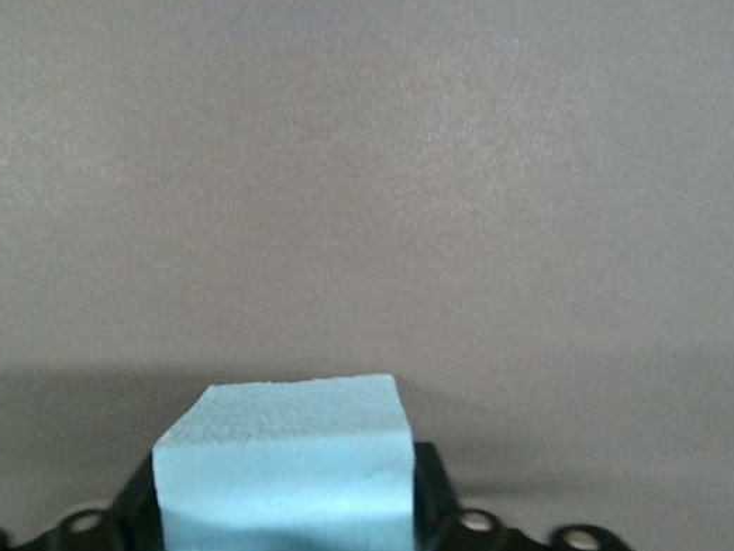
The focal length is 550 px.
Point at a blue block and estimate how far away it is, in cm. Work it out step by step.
Location: (285, 477)
Edges: (158, 496), (412, 496)
Apparent size = 412 − 158 = 254 px
True size ≈ 5.7 cm
Distance from the camera = focal length × true size / apparent size = 550 × 5.7 / 254 = 12.3 cm
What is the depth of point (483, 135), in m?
0.173
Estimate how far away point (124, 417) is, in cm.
17.8
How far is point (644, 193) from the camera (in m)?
0.174
